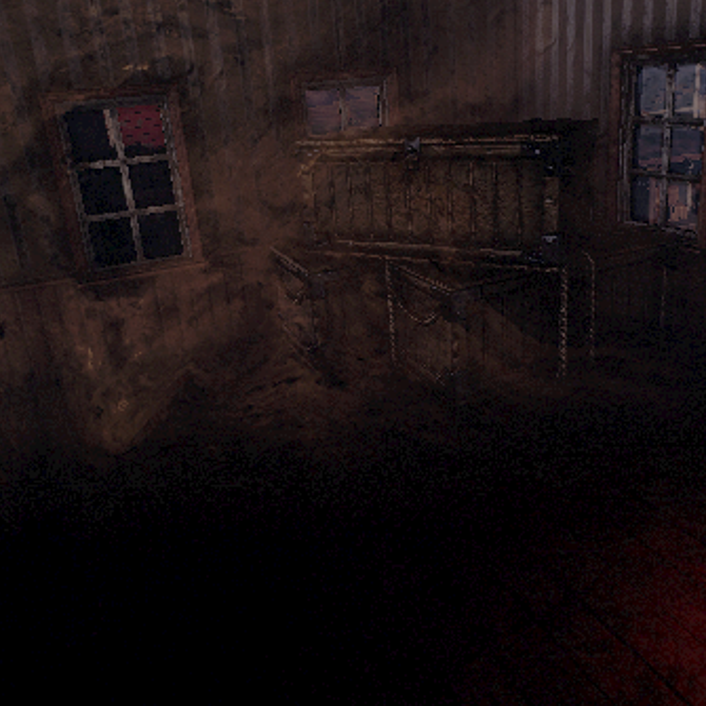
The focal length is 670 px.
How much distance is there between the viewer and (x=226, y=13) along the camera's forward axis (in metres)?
5.38

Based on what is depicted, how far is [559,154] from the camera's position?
13.3 ft

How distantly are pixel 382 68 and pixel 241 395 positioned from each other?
321cm

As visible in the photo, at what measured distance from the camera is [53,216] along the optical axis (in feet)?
17.8

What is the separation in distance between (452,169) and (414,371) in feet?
5.15

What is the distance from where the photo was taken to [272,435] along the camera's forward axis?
4584 mm

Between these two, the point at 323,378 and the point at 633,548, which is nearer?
the point at 633,548

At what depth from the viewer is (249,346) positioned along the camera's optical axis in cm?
611

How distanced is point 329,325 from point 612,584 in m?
2.90

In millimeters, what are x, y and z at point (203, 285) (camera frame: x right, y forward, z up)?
(-1334, 6042, 622)

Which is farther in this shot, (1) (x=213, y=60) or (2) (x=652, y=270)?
(1) (x=213, y=60)

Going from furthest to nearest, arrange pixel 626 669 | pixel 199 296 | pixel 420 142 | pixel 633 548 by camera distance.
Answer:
pixel 199 296
pixel 420 142
pixel 633 548
pixel 626 669

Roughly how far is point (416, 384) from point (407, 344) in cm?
35

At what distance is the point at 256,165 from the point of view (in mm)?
5901

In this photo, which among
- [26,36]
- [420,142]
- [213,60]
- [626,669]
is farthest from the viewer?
[213,60]

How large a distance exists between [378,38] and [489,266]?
108 inches

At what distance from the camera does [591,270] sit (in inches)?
186

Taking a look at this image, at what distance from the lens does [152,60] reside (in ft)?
17.4

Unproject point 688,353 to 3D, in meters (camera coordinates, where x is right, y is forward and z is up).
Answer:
(2.61, 5.20, 0.01)

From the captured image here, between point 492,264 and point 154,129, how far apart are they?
18.6 metres

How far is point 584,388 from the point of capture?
15.8 feet

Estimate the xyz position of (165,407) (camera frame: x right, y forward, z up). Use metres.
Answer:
(-1.39, 5.11, -0.39)
